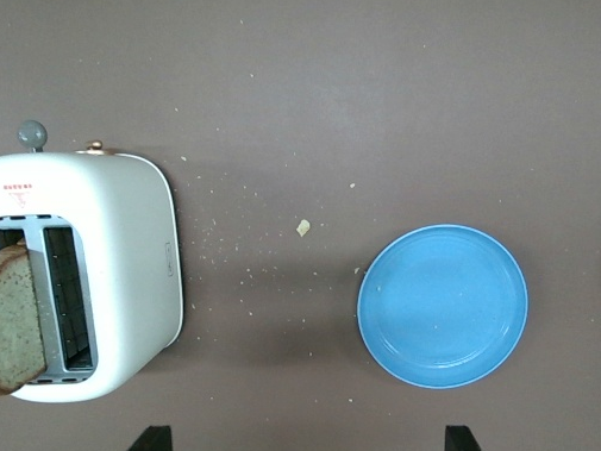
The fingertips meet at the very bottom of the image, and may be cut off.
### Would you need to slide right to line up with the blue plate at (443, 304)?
yep

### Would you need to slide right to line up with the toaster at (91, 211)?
nope

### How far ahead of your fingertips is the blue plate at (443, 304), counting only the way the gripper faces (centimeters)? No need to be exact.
About 39 cm along the axis.

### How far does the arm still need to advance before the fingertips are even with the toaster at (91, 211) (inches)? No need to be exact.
It's 9 in.

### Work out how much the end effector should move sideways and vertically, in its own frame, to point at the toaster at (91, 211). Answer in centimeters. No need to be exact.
You'd move 20 cm left and 8 cm up.

